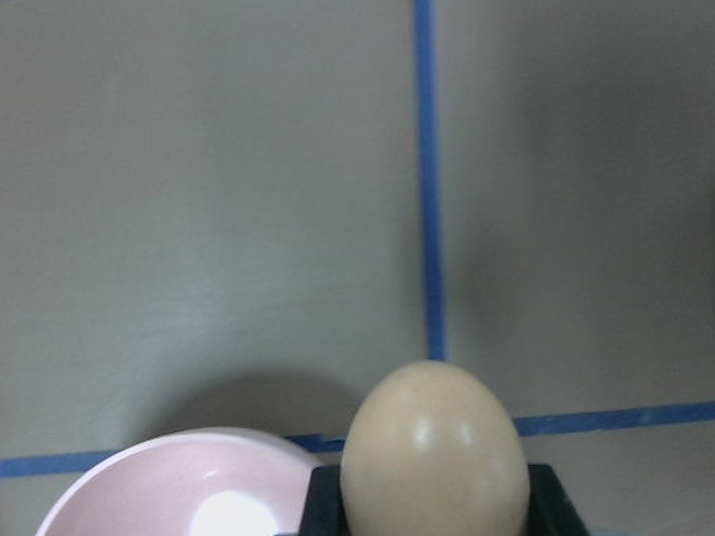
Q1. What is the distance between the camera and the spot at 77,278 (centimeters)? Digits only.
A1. 32.3

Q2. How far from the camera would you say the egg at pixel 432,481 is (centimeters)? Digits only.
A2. 13.2

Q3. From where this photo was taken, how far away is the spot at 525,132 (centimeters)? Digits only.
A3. 31.4

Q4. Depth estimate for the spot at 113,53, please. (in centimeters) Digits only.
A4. 31.7

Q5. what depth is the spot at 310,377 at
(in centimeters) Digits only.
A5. 32.1

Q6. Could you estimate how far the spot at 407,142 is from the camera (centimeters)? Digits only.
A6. 31.5

